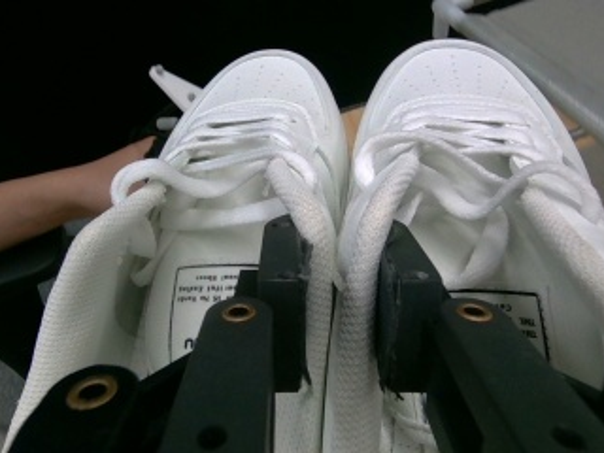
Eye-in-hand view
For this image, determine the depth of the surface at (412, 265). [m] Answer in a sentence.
The distance between the lens and the surface at (412, 265) is 0.080 m.
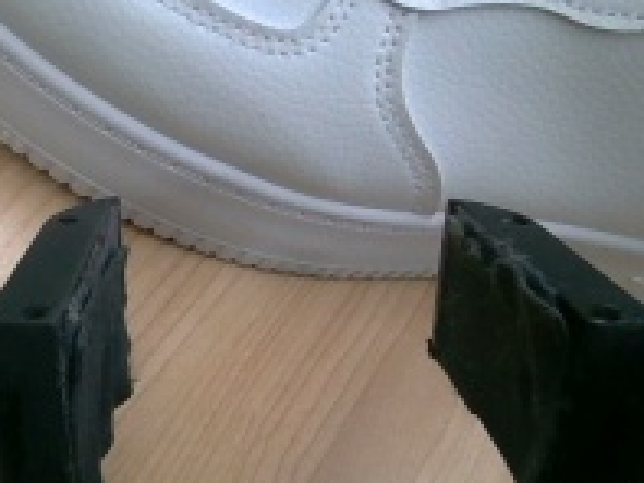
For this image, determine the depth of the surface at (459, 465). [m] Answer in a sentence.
The distance between the lens and the surface at (459, 465) is 0.178 m.
